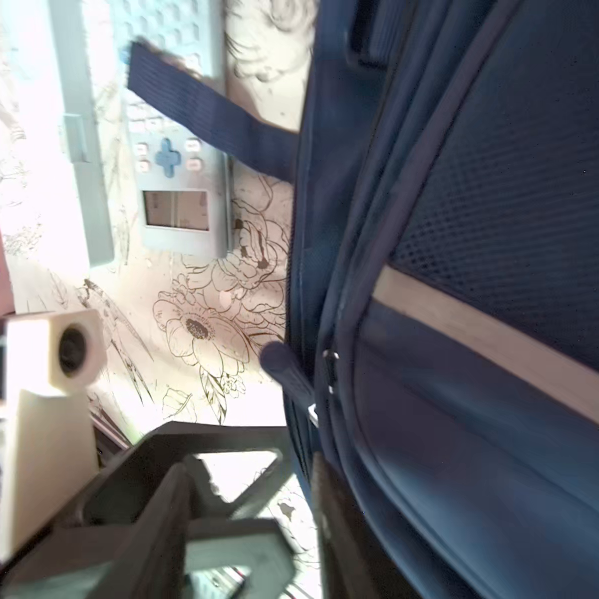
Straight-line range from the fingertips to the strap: 6.7 inches.
